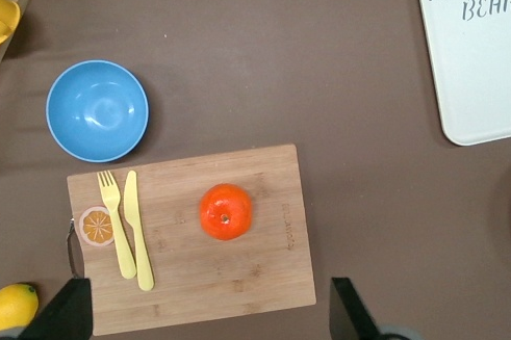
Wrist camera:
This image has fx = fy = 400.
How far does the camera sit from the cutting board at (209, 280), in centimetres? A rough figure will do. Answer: Around 58 cm.
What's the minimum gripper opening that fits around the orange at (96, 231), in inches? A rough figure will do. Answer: Around 2 in.
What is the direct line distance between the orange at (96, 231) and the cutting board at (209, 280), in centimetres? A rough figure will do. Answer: Around 18 cm.
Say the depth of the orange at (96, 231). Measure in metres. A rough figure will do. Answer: Around 0.57 m.
